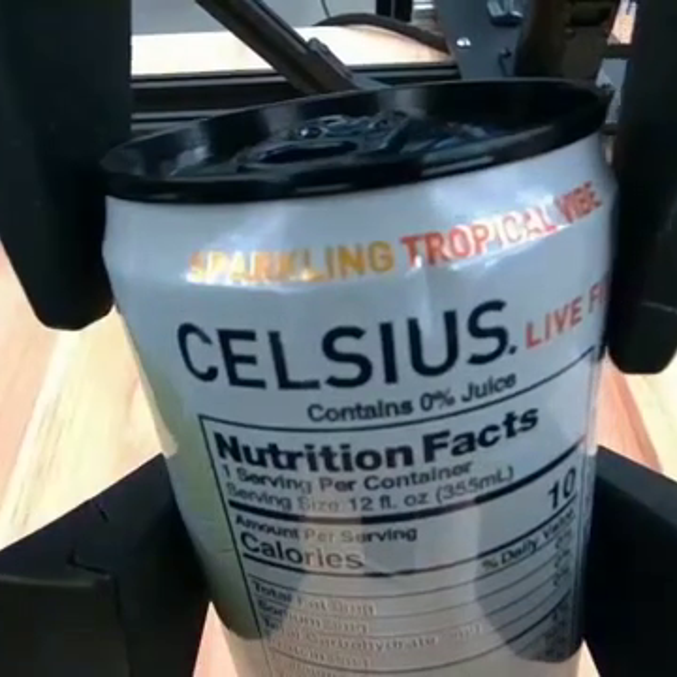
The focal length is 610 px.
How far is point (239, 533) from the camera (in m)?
0.06
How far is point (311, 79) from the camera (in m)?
0.38
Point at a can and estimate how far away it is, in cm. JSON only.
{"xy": [358, 236], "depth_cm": 4.7}
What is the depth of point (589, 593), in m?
0.09
